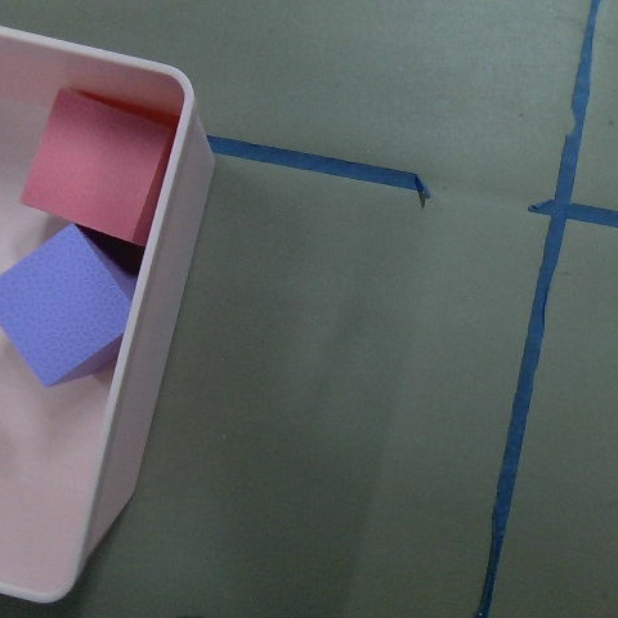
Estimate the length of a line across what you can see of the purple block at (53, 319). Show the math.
Physical size: about 6.5 cm
Opposite edges: (15, 347), (122, 269)
Size in pixels = sqrt((122 - 15)^2 + (347 - 269)^2) = 132 px
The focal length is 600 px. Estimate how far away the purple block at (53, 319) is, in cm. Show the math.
Distance = focal length * physical size / size in pixels = 600 * 6.5 / 132 = 29.5 cm
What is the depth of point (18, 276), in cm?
30.2
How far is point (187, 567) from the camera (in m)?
0.362
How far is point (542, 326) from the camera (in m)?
0.362
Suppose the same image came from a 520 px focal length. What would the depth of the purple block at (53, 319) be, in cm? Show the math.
Distance = focal length * physical size / size in pixels = 520 * 6.5 / 132 = 25.6 cm
